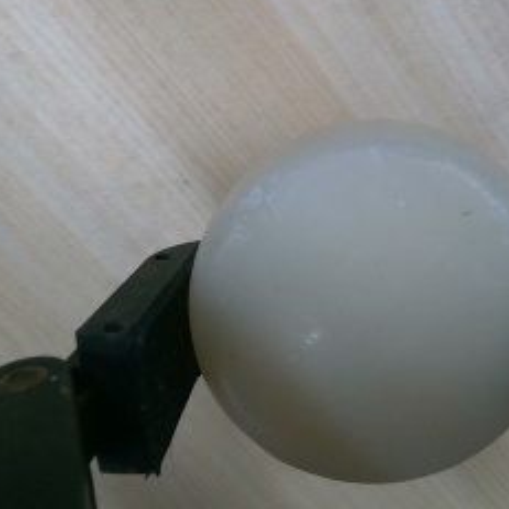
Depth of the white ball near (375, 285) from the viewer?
7.4 cm.
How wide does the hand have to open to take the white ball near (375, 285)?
6.2 cm or so.
